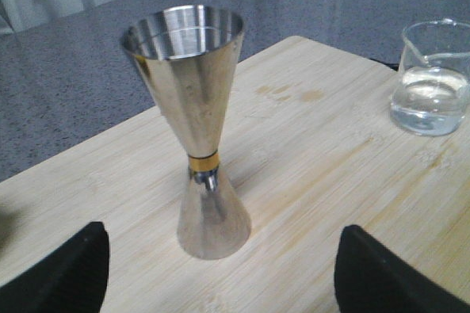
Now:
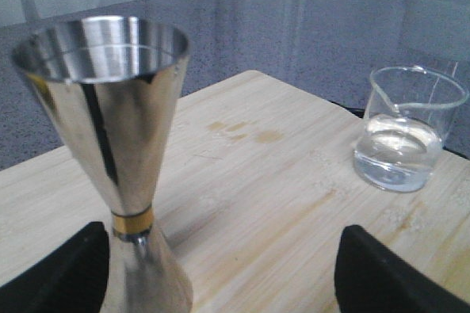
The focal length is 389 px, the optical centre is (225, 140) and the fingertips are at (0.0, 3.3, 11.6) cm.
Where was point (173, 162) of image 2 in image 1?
[228, 123]
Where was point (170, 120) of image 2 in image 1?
[229, 82]
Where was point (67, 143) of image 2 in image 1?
[158, 104]
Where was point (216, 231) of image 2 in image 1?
[268, 176]
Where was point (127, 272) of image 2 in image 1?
[201, 202]
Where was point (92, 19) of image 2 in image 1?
[170, 9]
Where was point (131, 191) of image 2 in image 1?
[204, 138]
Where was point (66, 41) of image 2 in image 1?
[153, 28]
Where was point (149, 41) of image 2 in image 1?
[213, 23]
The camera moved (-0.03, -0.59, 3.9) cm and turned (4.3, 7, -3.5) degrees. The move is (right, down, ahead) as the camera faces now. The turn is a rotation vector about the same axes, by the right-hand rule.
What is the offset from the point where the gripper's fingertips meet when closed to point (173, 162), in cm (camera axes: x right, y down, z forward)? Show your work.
Same point in image 1: (228, 123)
Lens distortion: small
Corrected for the turn = (228, 123) rotated by (-4.3, -7, 3.5) degrees = (180, 151)
Parallax in y = 151 - 162 = -11 px
Pixels from centre = 151 - 140 = 11 px
Depth = (focal length × move down - pixels from centre × move ahead) / parallax = (389 × (-0.59) - 11 × 3.9) / (-11) = (-229.51 - 42.9) / (-11) = -272.41 / (-11) = 24.8 cm
Right of the camera = (x - centre x) × depth / focal length = (173 - 225) × 24.8 / 389 = -3.3 cm
Down from the camera = (y - centre y) × depth / focal length = (162 - 140) × 24.8 / 389 = 1.4 cm
From the fingertips = (right, down, depth) - fingertips = (-3.3, 1.4, 24.8) - (0.0, 3.3, 11.6) = (-3.3, -1.9, 13.2) cm
Would closing now pinch that exact spot? no
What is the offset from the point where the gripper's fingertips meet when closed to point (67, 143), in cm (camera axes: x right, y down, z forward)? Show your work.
Same point in image 1: (158, 104)
Lens distortion: small
Corrected for the turn = (158, 104) rotated by (-4.3, -7, 3.5) degrees = (110, 127)
Parallax in x = 110 - 67 = 43 px
Pixels from centre = 110 - 225 = -115 px
Depth = (focal length × move right - pixels from centre × move ahead) / parallax = (389 × (-0.03) - (-115) × 3.9) / 43 = (-11.67 - (-448.5)) / 43 = 436.83 / 43 = 10.2 cm
Right of the camera = (x - centre x) × depth / focal length = (67 - 225) × 10.2 / 389 = -4.1 cm
Down from the camera = (y - centre y) × depth / focal length = (143 - 140) × 10.2 / 389 = 0.1 cm
From the fingertips = (right, down, depth) - fingertips = (-4.1, 0.1, 10.2) - (0.0, 3.3, 11.6) = (-4.1, -3.2, -1.4) cm
Would closing now pinch that exact spot? no
